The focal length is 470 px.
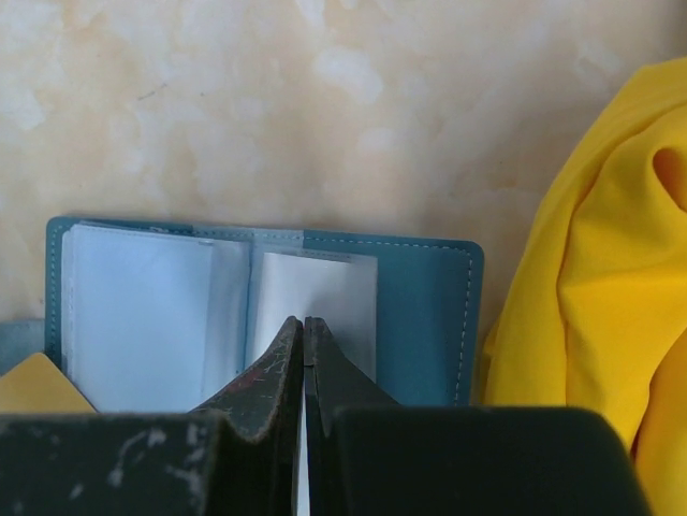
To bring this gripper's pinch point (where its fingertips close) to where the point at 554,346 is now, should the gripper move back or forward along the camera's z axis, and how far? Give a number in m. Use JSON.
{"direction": "back", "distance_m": 0.054}

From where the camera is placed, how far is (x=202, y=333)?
0.164 metres

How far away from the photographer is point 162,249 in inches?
6.42

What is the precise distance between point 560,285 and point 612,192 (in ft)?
0.065

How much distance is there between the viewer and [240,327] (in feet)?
0.547

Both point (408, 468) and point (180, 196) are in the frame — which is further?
point (180, 196)

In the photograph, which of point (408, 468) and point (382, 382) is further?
point (382, 382)

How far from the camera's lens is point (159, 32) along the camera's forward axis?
16.8cm

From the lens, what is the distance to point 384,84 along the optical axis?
16.1 centimetres

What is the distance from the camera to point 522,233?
0.523ft

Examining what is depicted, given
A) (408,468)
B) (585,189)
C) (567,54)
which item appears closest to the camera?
(408,468)

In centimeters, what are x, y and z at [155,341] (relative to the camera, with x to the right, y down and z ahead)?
(-6.9, 3.0, 16.6)

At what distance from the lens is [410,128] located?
0.529ft

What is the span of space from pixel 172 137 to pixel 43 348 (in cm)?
9.7

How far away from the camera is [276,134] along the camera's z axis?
166 millimetres

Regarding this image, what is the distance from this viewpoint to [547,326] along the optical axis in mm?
93

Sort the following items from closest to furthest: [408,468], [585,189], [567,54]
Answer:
1. [408,468]
2. [585,189]
3. [567,54]

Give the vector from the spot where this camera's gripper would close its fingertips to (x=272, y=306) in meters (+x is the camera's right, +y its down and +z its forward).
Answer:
(-0.013, -0.005, 0.011)

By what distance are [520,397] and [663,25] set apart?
0.131 m

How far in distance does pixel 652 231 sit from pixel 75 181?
0.603 ft

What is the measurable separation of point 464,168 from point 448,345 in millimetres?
60

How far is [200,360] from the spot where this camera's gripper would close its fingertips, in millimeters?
46

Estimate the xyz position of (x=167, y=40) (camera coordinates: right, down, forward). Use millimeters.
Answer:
(-65, -80, 168)

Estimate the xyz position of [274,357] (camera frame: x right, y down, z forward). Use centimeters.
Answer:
(-1.6, 2.3, 10.5)

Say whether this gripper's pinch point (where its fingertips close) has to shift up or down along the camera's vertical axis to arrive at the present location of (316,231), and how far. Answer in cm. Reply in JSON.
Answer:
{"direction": "up", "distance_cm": 3.1}

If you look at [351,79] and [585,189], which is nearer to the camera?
[585,189]
